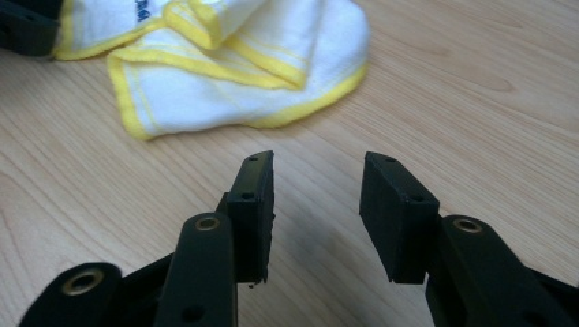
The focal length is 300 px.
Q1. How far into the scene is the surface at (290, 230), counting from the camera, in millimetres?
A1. 126

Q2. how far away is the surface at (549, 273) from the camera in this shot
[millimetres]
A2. 122

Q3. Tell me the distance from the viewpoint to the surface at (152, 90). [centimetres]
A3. 14.8

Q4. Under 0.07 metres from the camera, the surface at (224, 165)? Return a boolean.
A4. false

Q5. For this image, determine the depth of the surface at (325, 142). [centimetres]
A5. 14.9

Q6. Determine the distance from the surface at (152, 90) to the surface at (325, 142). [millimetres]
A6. 90

